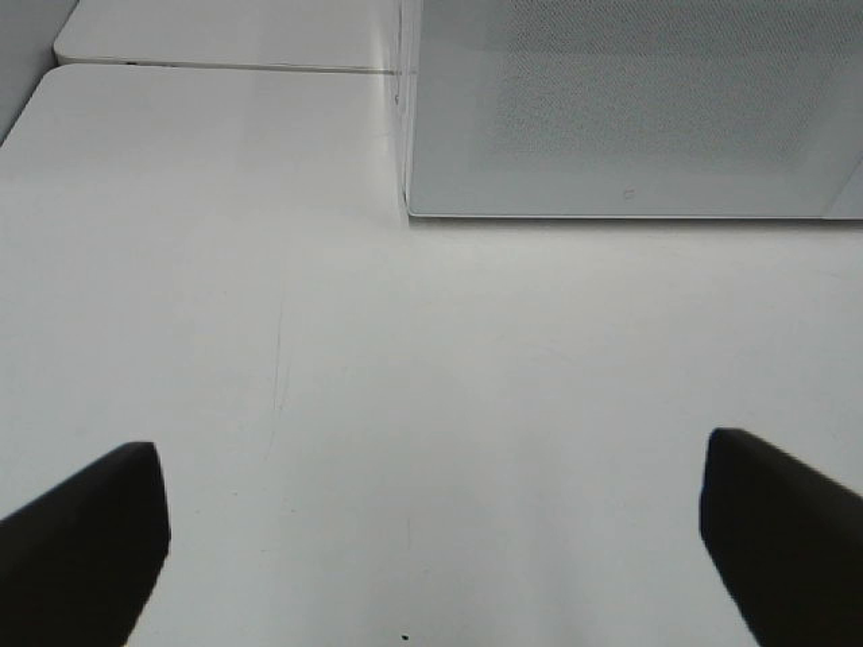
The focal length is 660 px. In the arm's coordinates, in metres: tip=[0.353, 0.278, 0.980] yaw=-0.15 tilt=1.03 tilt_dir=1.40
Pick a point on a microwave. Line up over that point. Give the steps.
Microwave: at (544, 108)
Going straight down, the gripper lands: below the image
Error right in the image ≈ 0.092 m
Error up in the image ≈ 0.346 m
Image right, in the arm's axes = (cos(yaw), sin(yaw)) = (cos(-0.15), sin(-0.15)) = (0.989, -0.149)
Image up, in the arm's axes = (-sin(yaw), cos(yaw)) = (0.149, 0.989)
Move = error right × image right + error up × image up = 0.092 × (0.989, -0.149) + 0.346 × (0.149, 0.989) = (0.143, 0.328) m
Target = tip + move = (0.353, 0.278) + (0.143, 0.328) = (0.496, 0.606) m
Distance to move = √(0.143² + 0.328²) = 0.358 m
Lined up before moving (within 0.02 m)? 0.358 ≥ 0.02, so no
